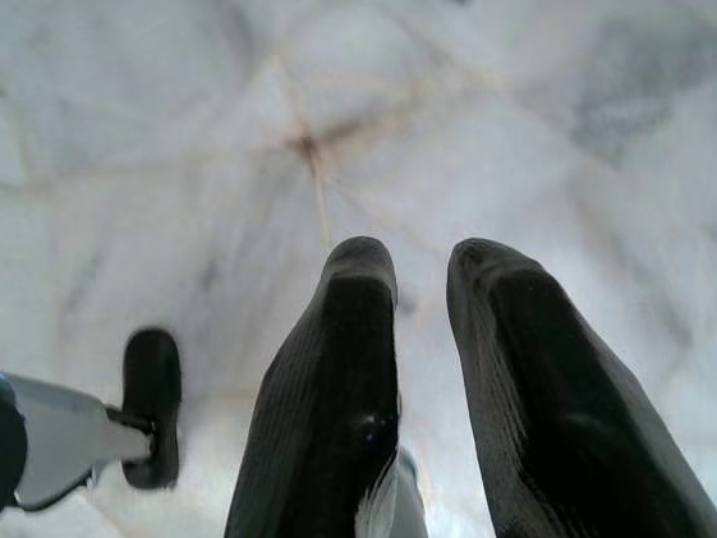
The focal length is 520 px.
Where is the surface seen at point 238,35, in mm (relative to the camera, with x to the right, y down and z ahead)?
(-174, -338, 737)

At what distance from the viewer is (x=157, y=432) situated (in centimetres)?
59.1

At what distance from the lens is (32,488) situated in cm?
35.3

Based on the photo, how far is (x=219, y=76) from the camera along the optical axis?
725 millimetres

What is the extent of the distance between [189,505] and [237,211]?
14.88 inches

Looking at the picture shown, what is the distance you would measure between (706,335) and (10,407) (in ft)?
2.39

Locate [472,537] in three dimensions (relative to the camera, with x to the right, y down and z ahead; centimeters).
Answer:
(13.4, 31.8, 60.7)

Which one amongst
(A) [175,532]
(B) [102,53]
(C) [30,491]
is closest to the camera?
(C) [30,491]

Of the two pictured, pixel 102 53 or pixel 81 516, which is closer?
pixel 81 516

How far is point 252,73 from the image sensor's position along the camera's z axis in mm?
722

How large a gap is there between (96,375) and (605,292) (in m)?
0.66

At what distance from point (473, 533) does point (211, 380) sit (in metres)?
0.37

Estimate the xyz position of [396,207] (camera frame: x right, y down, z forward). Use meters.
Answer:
(0.049, -0.081, 0.679)

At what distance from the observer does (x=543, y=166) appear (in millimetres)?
684

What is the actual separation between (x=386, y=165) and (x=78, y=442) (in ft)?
1.57

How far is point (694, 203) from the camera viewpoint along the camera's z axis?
67.3 centimetres

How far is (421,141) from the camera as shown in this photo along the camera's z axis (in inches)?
27.32

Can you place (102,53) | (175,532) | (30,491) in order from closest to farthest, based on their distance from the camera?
(30,491) → (175,532) → (102,53)

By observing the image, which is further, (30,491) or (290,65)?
(290,65)

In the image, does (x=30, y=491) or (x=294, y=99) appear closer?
(x=30, y=491)

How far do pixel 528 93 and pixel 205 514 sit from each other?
0.69 metres

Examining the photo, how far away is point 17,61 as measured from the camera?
2.581 ft

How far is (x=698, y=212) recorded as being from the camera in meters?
0.67
